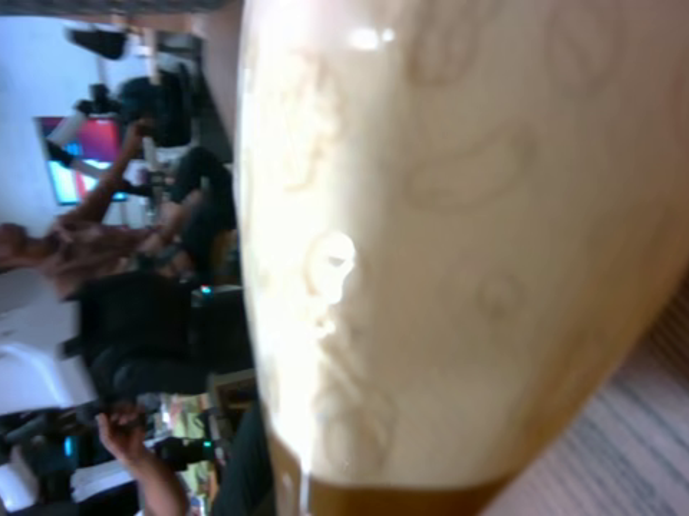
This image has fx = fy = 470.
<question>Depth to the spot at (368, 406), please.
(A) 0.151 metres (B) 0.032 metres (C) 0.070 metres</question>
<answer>C</answer>
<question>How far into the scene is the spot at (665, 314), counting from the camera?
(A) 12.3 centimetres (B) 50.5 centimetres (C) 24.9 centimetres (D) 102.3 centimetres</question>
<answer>A</answer>
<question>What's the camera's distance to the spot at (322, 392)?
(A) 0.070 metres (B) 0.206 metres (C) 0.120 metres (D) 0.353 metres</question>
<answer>A</answer>
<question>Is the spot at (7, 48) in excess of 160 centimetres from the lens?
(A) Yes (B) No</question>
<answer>A</answer>
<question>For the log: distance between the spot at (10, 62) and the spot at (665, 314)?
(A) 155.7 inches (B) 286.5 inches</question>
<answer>A</answer>
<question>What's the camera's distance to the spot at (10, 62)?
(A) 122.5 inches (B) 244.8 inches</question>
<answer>A</answer>
